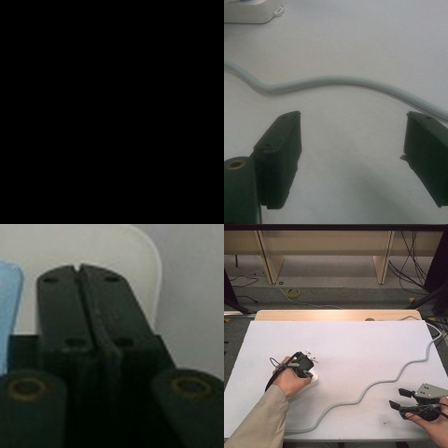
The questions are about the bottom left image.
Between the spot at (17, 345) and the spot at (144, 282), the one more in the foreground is the spot at (17, 345).
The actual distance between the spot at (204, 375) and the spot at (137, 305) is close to 17mm.
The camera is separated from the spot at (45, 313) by 85mm.
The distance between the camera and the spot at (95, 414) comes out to 80mm.
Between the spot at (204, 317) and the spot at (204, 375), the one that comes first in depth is the spot at (204, 375).
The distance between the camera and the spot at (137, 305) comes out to 88mm.
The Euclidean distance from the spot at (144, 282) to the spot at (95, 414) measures 45mm.
